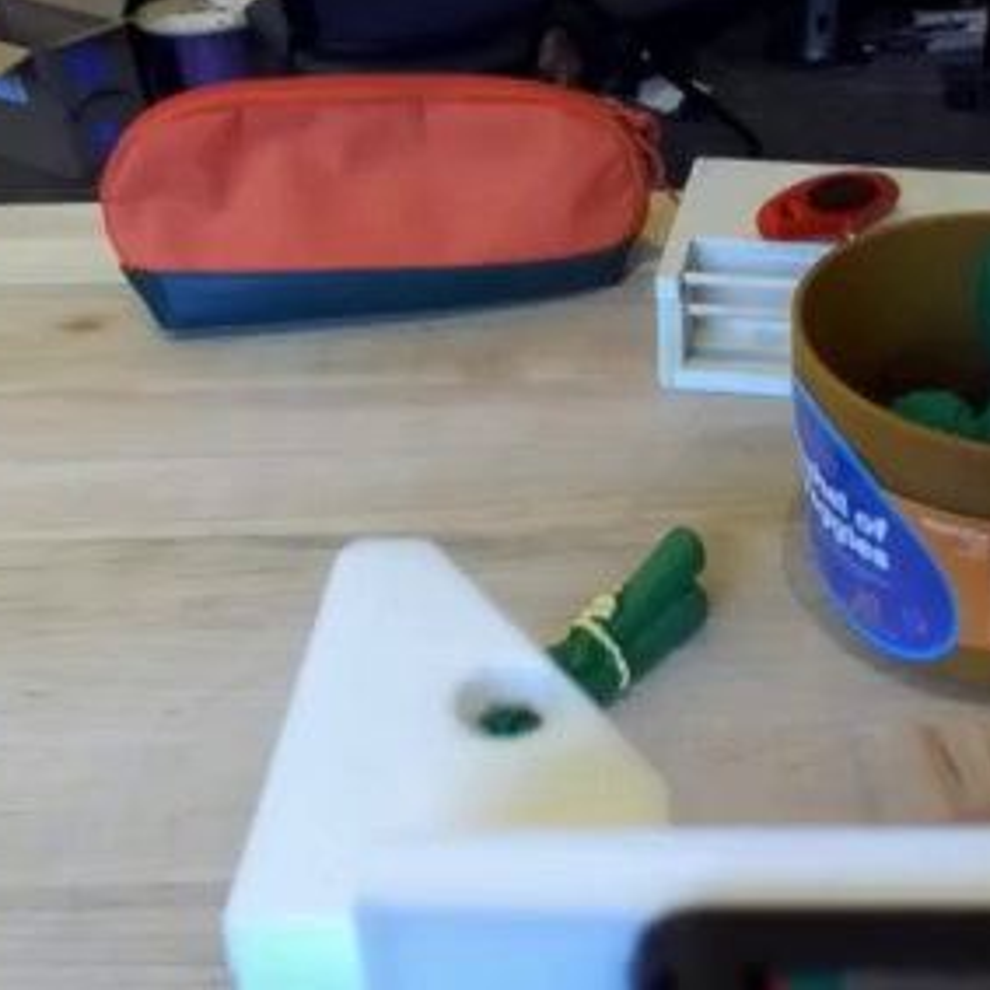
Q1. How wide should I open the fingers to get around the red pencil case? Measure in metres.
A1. 0.099

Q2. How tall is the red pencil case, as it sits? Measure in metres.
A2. 0.096

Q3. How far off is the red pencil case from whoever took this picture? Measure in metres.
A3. 0.541

